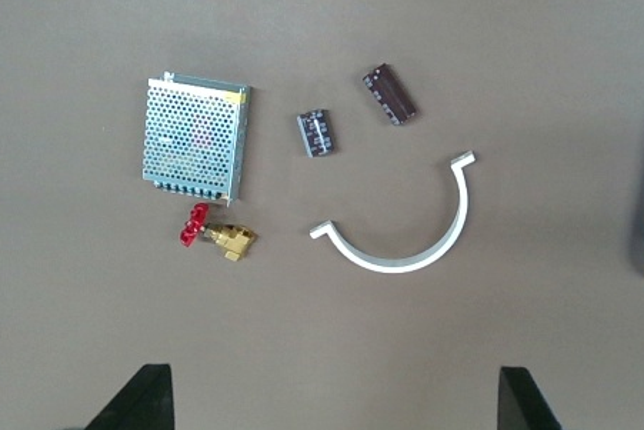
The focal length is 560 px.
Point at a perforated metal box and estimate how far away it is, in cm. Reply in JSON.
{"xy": [196, 116], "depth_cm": 58.1}
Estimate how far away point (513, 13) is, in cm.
57.3
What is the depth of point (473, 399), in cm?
67.3
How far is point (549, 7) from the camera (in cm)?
57.0
